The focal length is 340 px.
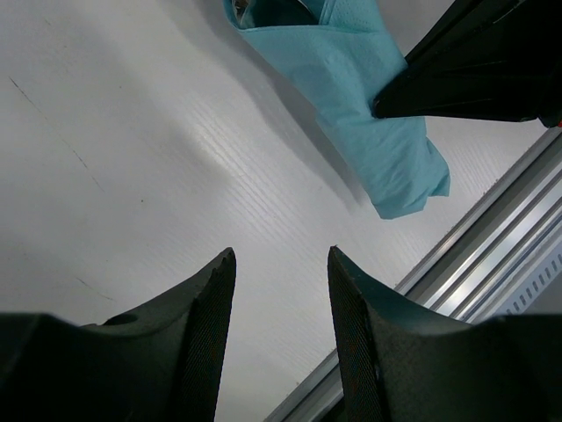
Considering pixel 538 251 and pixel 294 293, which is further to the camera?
pixel 538 251

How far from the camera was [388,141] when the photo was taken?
0.197 m

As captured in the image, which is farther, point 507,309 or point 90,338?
point 507,309

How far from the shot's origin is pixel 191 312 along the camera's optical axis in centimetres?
8.0

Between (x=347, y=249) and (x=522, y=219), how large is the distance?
21.1cm

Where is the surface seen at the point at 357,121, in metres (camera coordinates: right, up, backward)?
(0.043, 0.050, -0.185)

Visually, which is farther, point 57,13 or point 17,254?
point 17,254

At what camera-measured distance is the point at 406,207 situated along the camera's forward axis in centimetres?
23.3

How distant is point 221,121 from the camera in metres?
0.219

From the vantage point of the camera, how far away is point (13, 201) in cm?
19.2

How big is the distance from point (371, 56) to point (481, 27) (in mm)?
48

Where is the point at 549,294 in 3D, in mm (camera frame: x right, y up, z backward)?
(322, -98, -391)

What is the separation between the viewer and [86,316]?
22.4cm

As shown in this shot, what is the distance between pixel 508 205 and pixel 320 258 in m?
0.217

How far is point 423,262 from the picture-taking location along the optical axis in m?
0.319

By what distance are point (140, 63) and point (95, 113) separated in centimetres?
3.9

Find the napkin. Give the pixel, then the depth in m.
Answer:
(370,115), 0.185 m

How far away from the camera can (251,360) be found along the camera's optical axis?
11.01 inches
